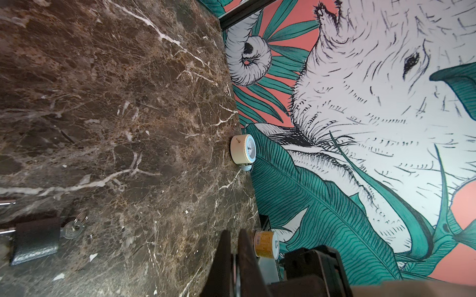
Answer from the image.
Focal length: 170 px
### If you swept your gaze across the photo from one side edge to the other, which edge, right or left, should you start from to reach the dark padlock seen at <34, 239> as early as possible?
left

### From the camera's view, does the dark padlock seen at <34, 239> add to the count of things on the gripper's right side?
no

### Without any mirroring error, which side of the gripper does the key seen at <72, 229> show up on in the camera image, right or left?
left

